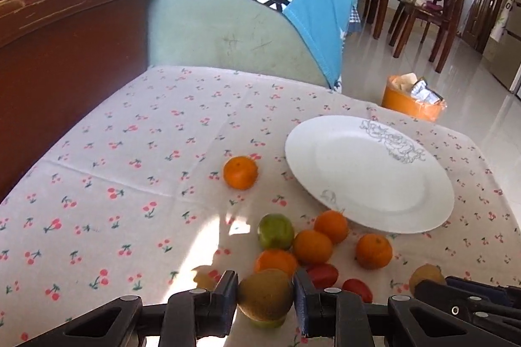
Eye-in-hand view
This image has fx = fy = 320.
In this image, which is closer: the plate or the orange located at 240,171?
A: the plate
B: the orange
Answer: B
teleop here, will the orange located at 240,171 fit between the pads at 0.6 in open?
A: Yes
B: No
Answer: B
